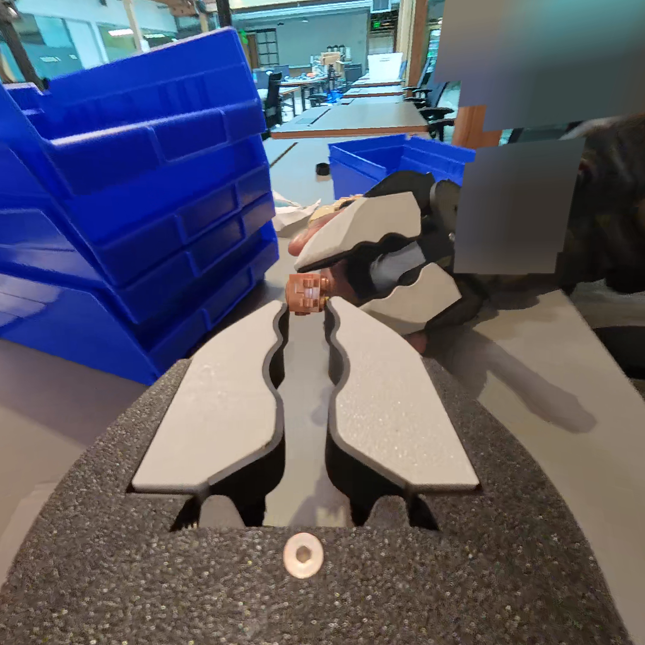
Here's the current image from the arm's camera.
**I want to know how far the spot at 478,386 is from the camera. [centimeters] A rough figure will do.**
I'd estimate 26 cm.

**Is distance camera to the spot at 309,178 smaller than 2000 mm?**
yes

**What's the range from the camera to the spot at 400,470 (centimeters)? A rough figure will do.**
7 cm or so.

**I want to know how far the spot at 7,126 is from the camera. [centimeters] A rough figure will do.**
The spot at 7,126 sits about 14 cm away.

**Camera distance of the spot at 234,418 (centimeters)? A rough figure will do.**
The spot at 234,418 sits about 8 cm away.

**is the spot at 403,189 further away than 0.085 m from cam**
yes

